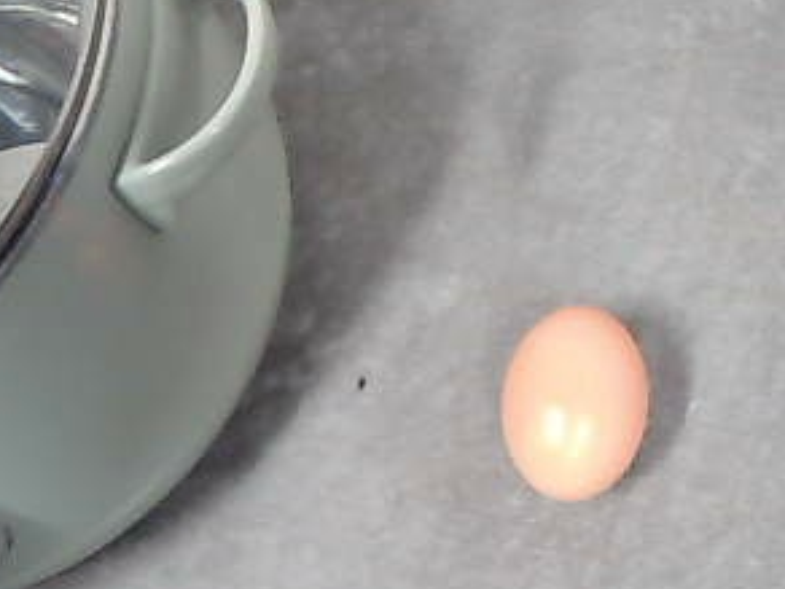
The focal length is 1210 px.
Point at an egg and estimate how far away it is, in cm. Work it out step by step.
Location: (576, 391)
Opposite edges: (575, 307), (575, 498)
Size in pixels = 498 - 307 = 191 px
True size: about 5.6 cm
Depth = focal length * true size / size in pixels = 1210 * 5.6 / 191 = 35.5 cm
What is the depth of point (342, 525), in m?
0.390
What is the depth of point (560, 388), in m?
0.345
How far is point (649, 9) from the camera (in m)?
0.422
